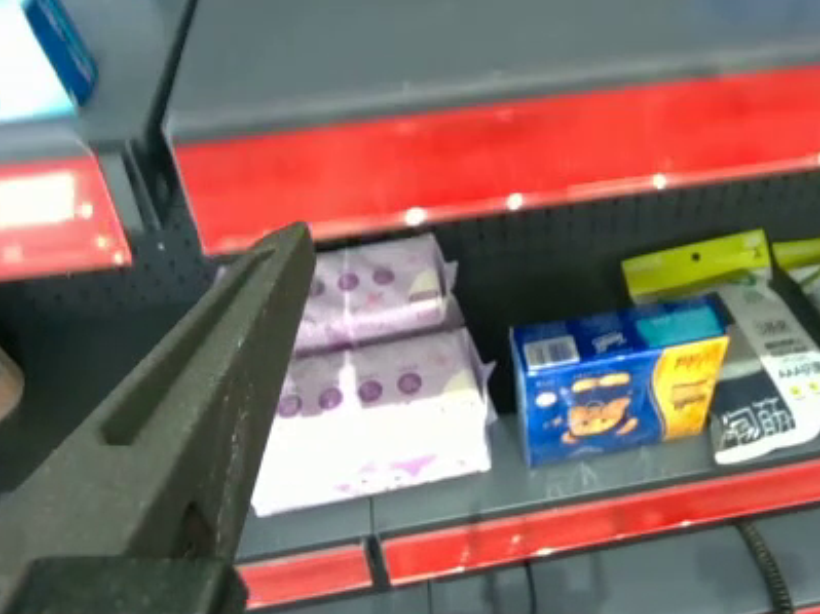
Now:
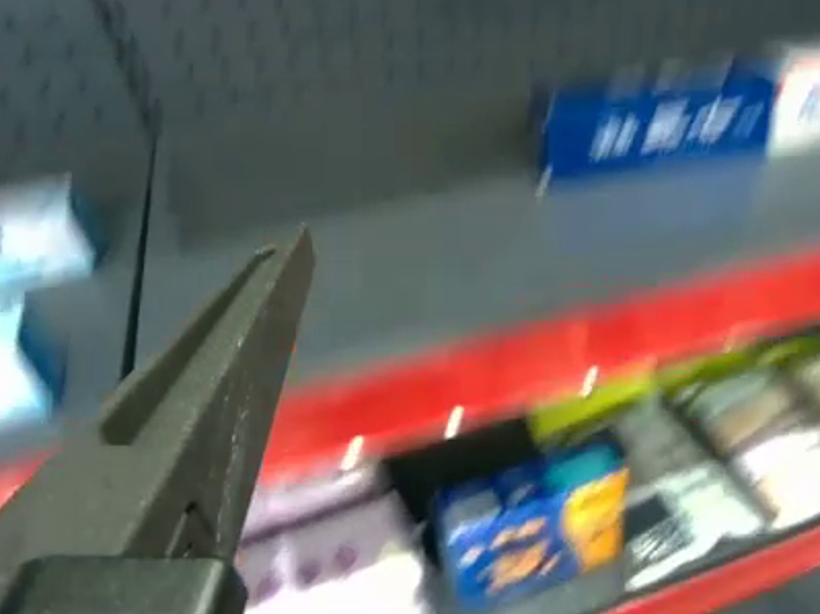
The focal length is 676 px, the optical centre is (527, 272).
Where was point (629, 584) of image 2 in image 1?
[717, 458]
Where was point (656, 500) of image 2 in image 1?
[755, 378]
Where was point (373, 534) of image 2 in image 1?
[440, 364]
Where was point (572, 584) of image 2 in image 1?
[650, 450]
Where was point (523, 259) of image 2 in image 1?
[668, 10]
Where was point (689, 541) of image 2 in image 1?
[788, 426]
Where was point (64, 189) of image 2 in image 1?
out of view
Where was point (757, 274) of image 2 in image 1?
out of view
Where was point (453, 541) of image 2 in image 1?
[525, 382]
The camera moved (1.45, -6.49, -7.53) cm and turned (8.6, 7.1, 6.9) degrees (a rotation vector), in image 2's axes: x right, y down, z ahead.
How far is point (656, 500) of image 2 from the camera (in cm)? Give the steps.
Same point in image 1: (755, 378)
Lens distortion: small
Without the rotation = (755, 378) rotated by (-8.6, -7.1, -6.9) degrees = (688, 456)
Disparity in y = 456 − 500 = -44 px
Pixels from centre = 456 − 272 = 184 px
Depth = (focal length × move down − pixels from centre × move ahead) ÷ disparity = (676 × (-6.49) − 184 × (-7.53)) ÷ (-44) = (-4387.24 − (-1385.52)) ÷ (-44) = -3001.72 ÷ (-44) = 68.2 cm
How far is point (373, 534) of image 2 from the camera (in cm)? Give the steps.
Same point in image 1: (440, 364)
Lens distortion: small
Without the rotation = (440, 364) rotated by (-8.6, -7.1, -6.9) degrees = (367, 489)
Disparity in y = 489 − 534 = -45 px
Pixels from centre = 489 − 272 = 217 px
Depth = (focal length × move down − pixels from centre × move ahead) ÷ disparity = (676 × (-6.49) − 217 × (-7.53)) ÷ (-45) = (-4387.24 − (-1634.01)) ÷ (-45) = -2753.23 ÷ (-45) = 61.2 cm
